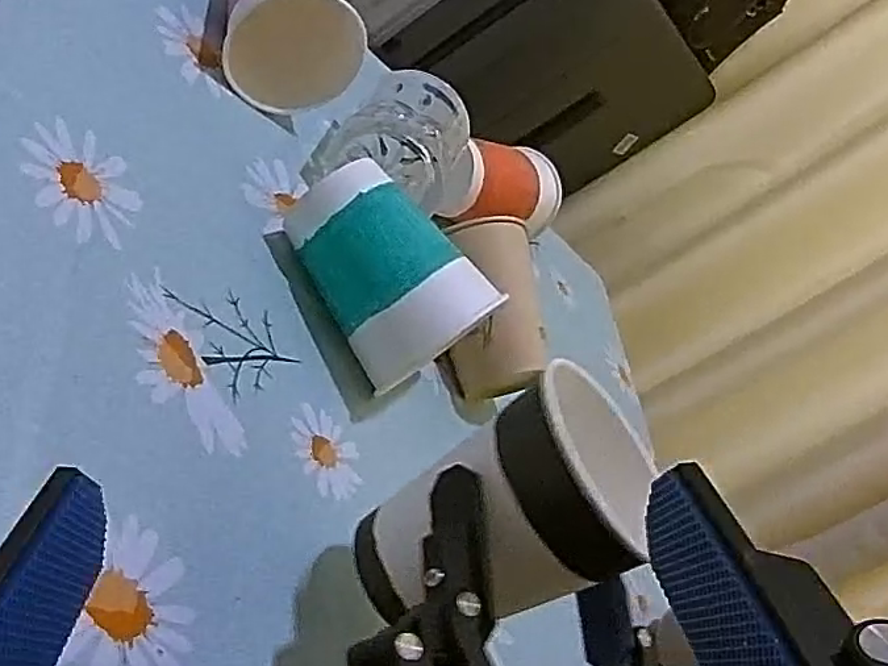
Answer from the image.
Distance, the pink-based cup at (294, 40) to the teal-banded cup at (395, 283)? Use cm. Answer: 14.6 cm
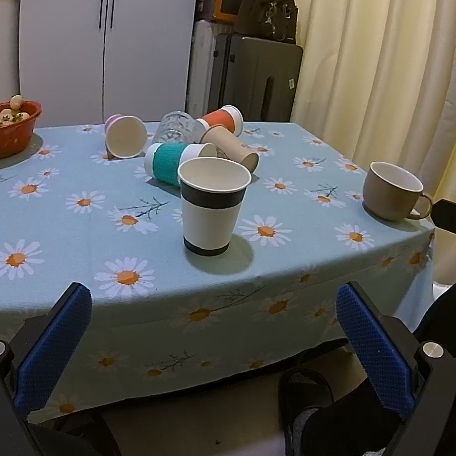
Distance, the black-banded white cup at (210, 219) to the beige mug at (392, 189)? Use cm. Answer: 29.2 cm
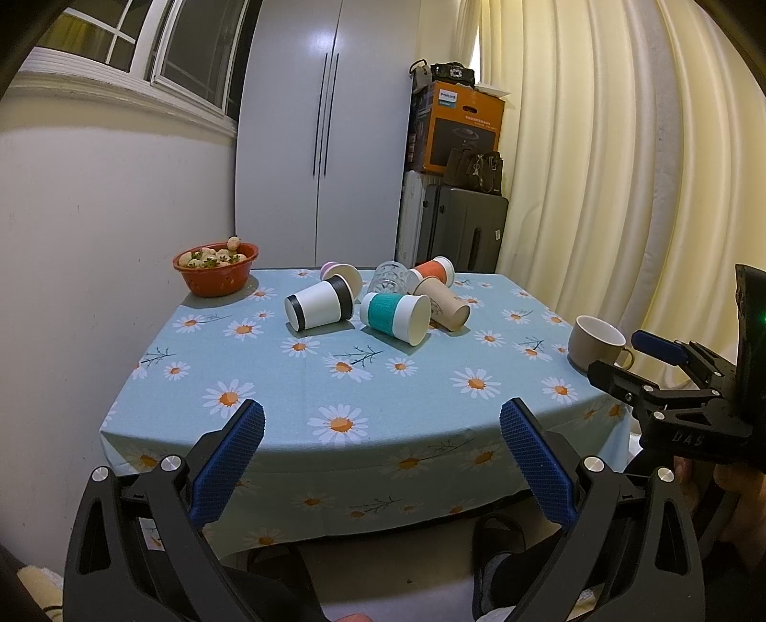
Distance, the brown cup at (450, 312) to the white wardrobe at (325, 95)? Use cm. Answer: 157.6 cm
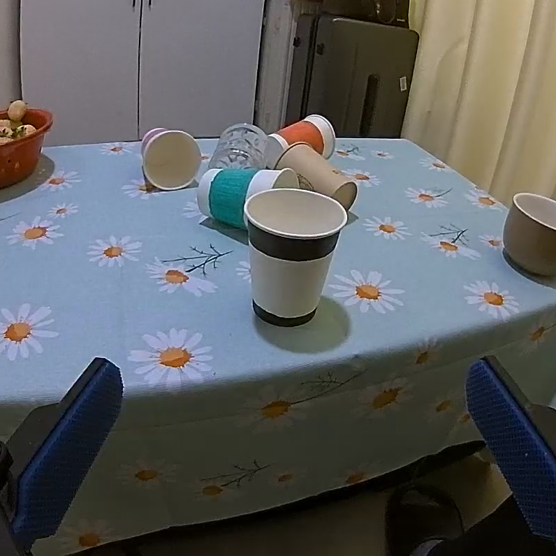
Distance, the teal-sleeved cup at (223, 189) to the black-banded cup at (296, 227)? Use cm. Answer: 14.5 cm
